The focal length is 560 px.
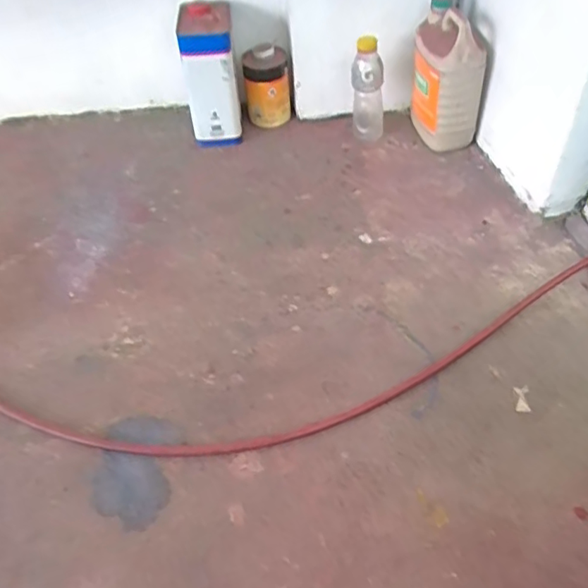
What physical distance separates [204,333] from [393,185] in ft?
1.657

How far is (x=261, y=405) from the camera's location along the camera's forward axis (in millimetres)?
805

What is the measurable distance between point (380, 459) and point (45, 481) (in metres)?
0.440

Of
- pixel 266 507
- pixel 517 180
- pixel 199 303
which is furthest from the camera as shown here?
pixel 517 180

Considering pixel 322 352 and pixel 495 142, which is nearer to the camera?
pixel 322 352

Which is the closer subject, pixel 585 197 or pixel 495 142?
pixel 585 197

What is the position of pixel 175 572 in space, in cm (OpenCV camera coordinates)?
(-13.4, 31.5, 63.9)

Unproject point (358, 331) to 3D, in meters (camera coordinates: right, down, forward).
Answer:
(0.101, 0.059, 0.885)

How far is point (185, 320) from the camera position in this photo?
0.935m

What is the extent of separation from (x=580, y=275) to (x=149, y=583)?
2.545 feet

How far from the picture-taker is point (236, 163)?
120.9cm

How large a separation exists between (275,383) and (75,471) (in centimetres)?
29.4

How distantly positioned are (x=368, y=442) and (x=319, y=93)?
0.873m

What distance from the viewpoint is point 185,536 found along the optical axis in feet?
2.186

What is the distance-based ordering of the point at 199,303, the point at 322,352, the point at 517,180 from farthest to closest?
the point at 517,180 → the point at 199,303 → the point at 322,352

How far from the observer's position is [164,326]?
3.051 ft

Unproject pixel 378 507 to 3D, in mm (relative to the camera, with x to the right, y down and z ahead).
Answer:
(104, 260, 689)

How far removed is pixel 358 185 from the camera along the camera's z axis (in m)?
1.140

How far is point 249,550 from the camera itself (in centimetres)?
64.9

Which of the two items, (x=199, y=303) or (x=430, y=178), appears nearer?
(x=199, y=303)

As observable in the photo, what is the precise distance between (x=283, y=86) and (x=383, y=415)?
2.819 ft

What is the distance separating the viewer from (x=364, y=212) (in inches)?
42.30

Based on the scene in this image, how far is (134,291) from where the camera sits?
995mm
